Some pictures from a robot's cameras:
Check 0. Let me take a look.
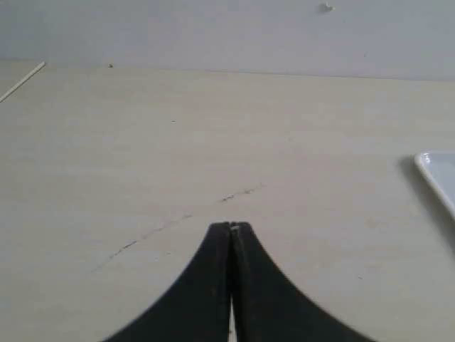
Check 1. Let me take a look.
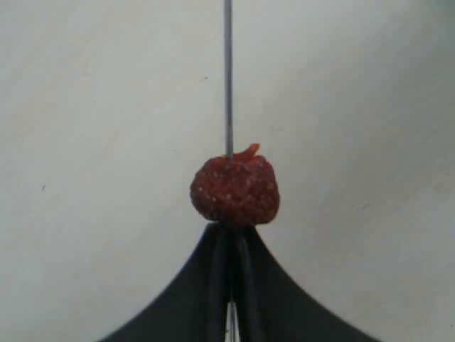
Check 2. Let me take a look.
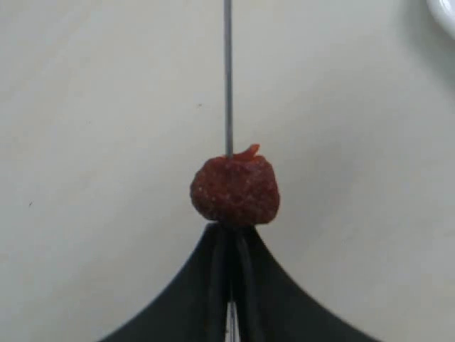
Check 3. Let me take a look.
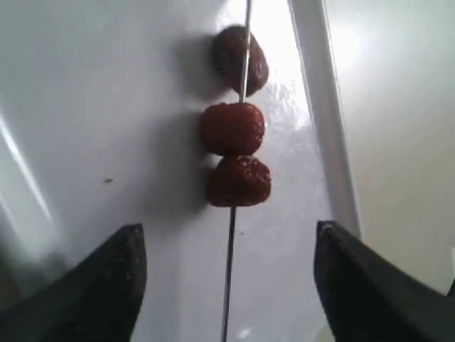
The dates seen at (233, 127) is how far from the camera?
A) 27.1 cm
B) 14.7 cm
B

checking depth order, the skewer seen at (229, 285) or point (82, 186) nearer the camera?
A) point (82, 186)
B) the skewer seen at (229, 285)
A

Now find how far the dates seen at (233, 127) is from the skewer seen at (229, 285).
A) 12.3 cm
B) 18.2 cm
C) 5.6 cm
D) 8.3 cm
D

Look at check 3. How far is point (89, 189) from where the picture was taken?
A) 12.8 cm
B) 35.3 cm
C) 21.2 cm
A

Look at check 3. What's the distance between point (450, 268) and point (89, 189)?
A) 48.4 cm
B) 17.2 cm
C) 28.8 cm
A

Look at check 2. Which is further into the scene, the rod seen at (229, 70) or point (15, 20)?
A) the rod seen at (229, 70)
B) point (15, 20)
B

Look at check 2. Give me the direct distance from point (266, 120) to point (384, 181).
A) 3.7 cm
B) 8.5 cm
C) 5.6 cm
B

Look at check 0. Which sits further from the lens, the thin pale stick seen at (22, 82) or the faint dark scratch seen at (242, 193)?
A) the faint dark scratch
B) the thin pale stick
B

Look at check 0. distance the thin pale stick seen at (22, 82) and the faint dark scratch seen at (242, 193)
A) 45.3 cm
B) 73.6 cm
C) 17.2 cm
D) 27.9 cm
A

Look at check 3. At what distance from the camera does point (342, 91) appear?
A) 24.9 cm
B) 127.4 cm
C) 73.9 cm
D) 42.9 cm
A

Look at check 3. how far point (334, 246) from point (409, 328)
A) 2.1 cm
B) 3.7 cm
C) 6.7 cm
B

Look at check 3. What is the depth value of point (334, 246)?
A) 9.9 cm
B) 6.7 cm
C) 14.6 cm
A

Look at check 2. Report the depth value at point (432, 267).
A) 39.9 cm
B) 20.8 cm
B

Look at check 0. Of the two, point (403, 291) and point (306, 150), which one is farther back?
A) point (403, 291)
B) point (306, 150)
B

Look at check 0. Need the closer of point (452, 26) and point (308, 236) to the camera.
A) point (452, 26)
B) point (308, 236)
B

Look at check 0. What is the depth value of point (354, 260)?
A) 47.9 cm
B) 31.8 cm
B

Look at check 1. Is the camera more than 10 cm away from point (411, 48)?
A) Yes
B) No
A

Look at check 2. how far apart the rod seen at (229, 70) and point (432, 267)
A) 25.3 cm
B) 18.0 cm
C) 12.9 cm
B

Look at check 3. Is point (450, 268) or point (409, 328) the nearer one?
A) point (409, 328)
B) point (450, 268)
A

